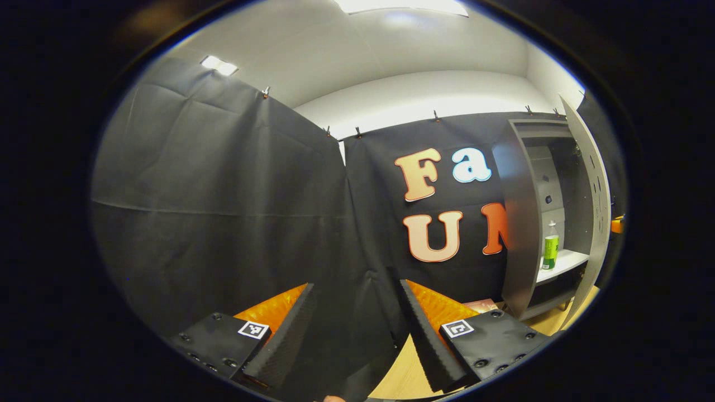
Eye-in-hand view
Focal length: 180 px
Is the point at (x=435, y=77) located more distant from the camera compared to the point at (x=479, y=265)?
Yes
